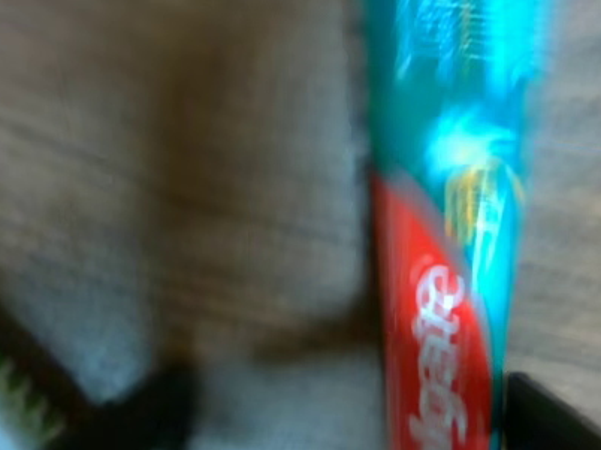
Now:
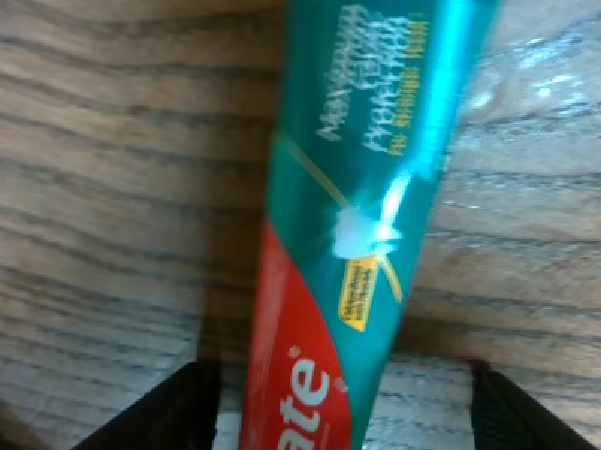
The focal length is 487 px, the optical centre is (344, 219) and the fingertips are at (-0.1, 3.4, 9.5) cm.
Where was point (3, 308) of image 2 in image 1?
[37, 243]
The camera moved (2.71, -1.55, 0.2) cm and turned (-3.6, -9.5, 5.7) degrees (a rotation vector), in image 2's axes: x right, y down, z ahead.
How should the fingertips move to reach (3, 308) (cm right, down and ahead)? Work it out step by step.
In image 1: (37, 243)
Lens distortion: small
Corrected for the turn = (37, 243) rotated by (3.6, 9.5, -5.7) degrees = (143, 236)
Parallax in x = 143 − 3 = 140 px
Pixels from centre = 143 − 344 = -201 px
Depth = (focal length × move right − pixels from centre × move ahead) ÷ parallax = (487 × 2.71 − (-201) × 0.2) ÷ 140 = (1319.77 − (-40.2)) ÷ 140 = 1359.97 ÷ 140 = 9.7 cm
Right of the camera = (x − centre x) × depth ÷ focal length = (3 − 344) × 9.7 ÷ 487 = -6.8 cm
Down from the camera = (y − centre y) × depth ÷ focal length = (308 − 219) × 9.7 ÷ 487 = 1.8 cm
Offset = (right, down, depth) − fingertips = (-6.8, 1.8, 9.7) − (-0.1, 3.4, 9.5) = (-6.7, -1.6, 0.2) cm
Between the fingers? no
